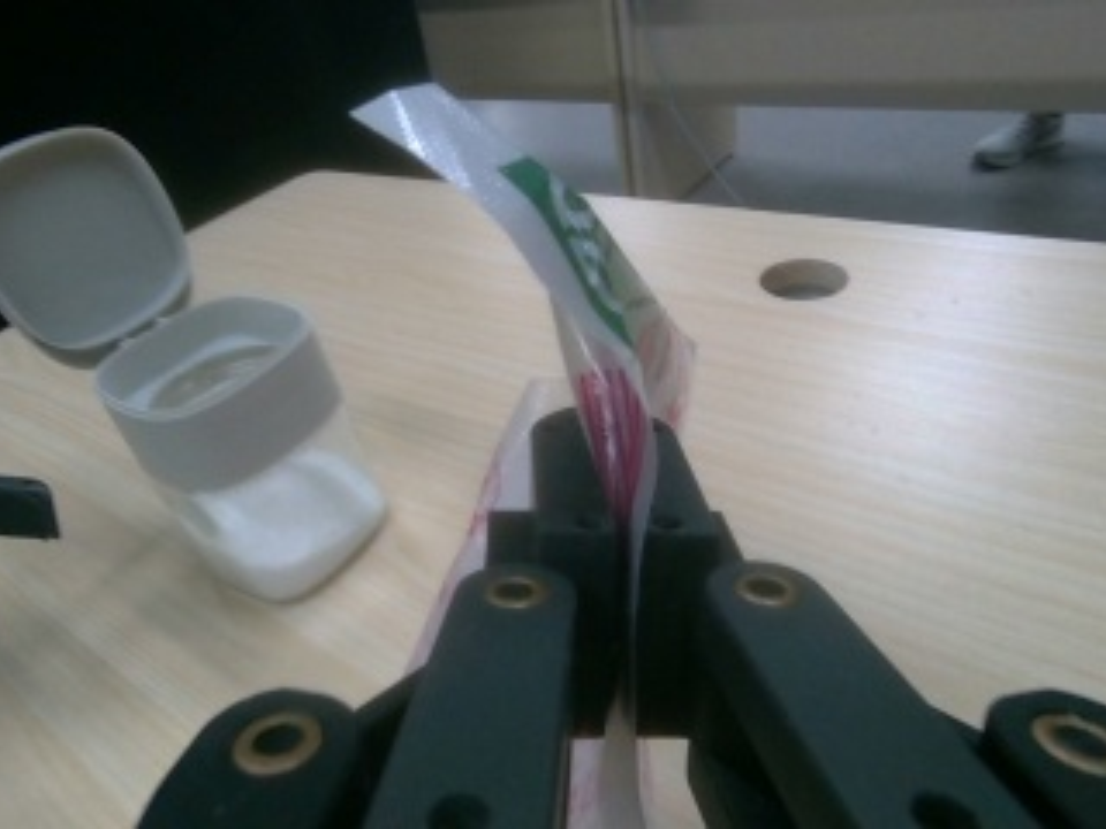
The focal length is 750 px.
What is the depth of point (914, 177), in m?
1.966
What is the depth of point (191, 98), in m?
0.987
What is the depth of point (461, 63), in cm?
200.0
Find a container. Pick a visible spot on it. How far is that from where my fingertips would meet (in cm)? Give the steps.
Where the fingertips would meet: at (583, 458), depth ≈ 11.2 cm
Container: at (247, 440), depth ≈ 26.6 cm
Ahead = object depth - fingertip depth = 26.6 - 11.2 = 15.4 cm
Right of the fingertips ≈ -10.7 cm
Down from the fingertips ≈ 0.3 cm
Total distance = √(ahead² + right² + down²) = √(15.4² + (-10.7)² + 0.3²) = 18.8 cm
